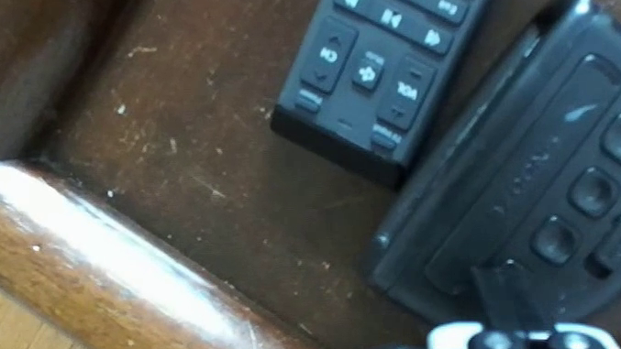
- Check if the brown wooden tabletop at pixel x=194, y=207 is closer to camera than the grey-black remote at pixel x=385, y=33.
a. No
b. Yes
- a
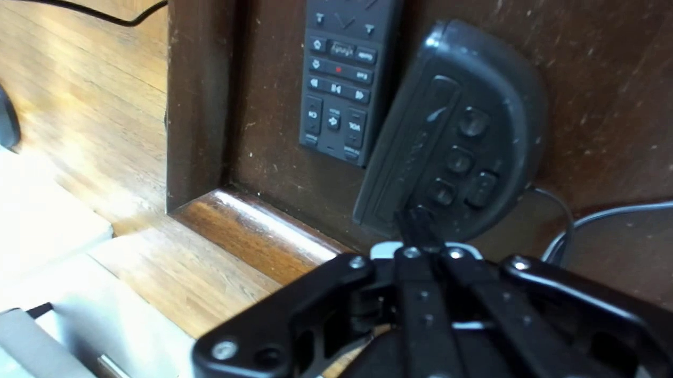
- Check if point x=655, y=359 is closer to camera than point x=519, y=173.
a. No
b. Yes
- b
